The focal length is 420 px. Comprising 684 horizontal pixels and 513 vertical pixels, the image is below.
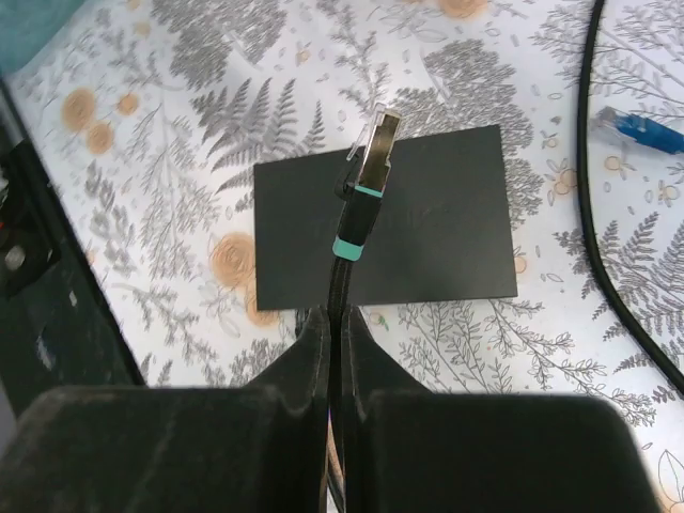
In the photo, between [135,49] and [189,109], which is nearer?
[189,109]

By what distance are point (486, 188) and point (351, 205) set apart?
14.5cm

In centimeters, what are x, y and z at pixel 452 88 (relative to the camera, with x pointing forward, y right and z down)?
(27.5, 7.2, -11.4)

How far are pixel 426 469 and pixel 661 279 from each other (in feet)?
0.860

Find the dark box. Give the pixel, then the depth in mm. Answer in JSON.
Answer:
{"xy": [428, 214], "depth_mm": 246}

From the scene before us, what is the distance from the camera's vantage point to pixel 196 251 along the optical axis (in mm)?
319

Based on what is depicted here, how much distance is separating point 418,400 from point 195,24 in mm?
393

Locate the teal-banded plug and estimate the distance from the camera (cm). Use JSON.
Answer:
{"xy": [374, 144], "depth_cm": 11.7}

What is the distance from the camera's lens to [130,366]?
0.327 meters

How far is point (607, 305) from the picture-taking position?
236mm

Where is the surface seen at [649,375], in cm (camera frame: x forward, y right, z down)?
(22.7, 16.8, 6.3)

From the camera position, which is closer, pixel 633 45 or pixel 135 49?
pixel 633 45

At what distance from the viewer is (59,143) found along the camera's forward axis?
1.226 feet

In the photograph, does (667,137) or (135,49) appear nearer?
(667,137)

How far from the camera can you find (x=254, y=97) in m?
0.318

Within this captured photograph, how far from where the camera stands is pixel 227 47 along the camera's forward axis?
331 mm

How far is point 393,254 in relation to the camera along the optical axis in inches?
9.81

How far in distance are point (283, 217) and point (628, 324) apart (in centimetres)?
21.0

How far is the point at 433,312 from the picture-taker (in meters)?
0.264
